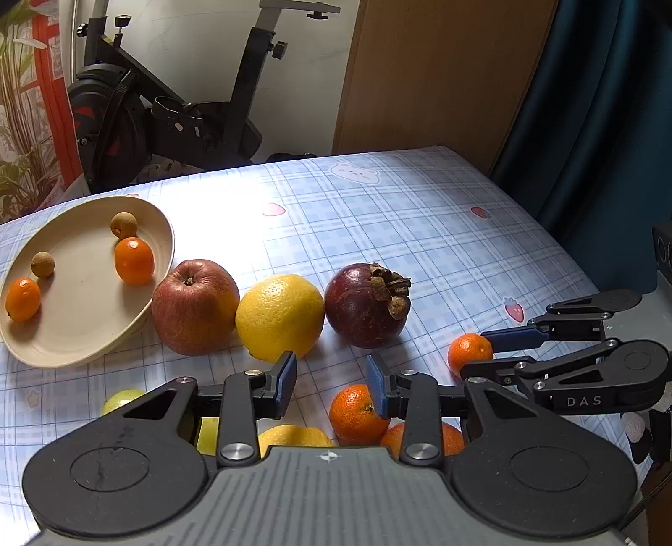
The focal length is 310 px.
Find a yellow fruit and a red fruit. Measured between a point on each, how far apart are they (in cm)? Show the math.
Yellow fruit: at (281, 313), depth ≈ 18.0 cm
Red fruit: at (367, 304), depth ≈ 19.5 cm
Offset across the image ≈ 5.2 cm
Depth offset = 19.5 − 18.0 = 1.5 cm
Total distance = √(offset across the image² + depth offset²) = √(5.2² + 1.5²) = 5.4 cm
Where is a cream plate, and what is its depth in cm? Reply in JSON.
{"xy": [89, 310], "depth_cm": 20.6}
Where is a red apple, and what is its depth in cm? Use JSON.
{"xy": [194, 304], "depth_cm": 17.3}
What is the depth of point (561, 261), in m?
0.351
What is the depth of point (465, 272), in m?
0.301
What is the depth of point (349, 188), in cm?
36.5
